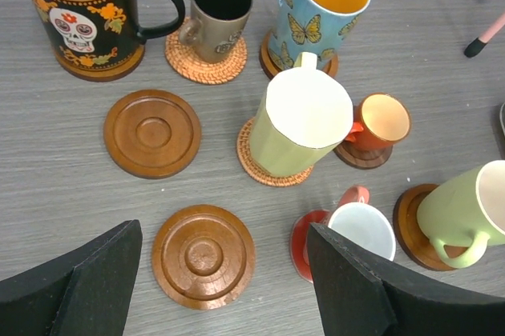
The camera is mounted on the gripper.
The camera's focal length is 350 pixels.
Work out how far left or right the small orange cup is from the claw. I need it in mm. A rough figure will do.
Right 179mm

Quick one: fingertip distance to the dark mug at (98, 36)? I need it in mm. A rough figure will do.
Roughly 294mm

Does the pale green mug at (482, 212) lie left or right of the jaws?
Right

Tell me whether the jaws would still fall short of the pale green mug at (482, 212) once pushed 58mm along their axis. True or false?
True

